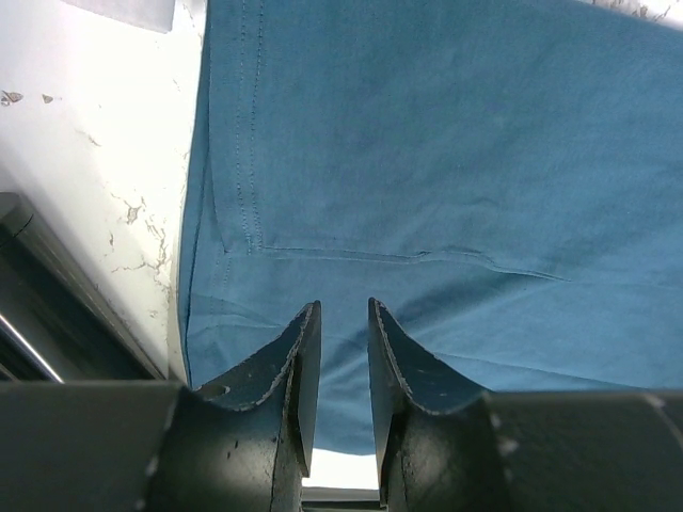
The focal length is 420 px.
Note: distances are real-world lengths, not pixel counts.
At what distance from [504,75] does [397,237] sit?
92 millimetres

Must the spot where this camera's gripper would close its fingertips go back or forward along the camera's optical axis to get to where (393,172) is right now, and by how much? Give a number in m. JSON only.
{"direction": "forward", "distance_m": 0.056}

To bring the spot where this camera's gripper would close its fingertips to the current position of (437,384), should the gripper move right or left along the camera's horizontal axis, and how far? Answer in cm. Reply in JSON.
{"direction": "right", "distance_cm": 1.8}

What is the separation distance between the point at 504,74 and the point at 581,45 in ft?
0.107

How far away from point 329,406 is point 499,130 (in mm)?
226

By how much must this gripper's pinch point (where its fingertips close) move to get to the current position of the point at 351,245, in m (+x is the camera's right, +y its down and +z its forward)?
(0.004, -0.025, 0.079)

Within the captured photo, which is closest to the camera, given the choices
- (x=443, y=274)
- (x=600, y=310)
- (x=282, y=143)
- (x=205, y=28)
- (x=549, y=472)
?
(x=549, y=472)

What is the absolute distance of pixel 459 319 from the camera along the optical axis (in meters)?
0.262

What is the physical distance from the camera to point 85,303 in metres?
0.212

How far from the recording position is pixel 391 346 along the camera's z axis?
0.099 metres

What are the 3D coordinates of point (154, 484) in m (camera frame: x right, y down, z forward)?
(-0.014, 0.016, 0.029)

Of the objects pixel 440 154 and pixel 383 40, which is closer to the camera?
pixel 383 40

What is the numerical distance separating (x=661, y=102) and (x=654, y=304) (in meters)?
0.137

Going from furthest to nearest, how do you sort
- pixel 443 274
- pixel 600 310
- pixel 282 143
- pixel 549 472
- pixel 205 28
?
pixel 600 310 > pixel 443 274 > pixel 282 143 > pixel 205 28 > pixel 549 472

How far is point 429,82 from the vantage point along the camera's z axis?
0.181 meters

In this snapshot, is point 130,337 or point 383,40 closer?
point 383,40

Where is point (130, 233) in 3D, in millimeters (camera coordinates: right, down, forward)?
(-115, -13, 220)

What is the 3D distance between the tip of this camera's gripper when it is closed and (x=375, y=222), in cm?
8.2

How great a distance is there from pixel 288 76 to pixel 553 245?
167 millimetres

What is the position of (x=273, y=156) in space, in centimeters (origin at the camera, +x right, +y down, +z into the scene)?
(-3.5, -4.8, 19.7)

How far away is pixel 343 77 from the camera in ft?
0.585

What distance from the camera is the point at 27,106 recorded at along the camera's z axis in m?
0.180

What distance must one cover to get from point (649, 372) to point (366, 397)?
0.690 feet

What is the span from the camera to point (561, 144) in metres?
0.200

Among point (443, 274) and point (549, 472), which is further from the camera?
point (443, 274)

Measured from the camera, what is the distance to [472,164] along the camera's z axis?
0.670 ft

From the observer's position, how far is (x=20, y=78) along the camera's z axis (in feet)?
0.570
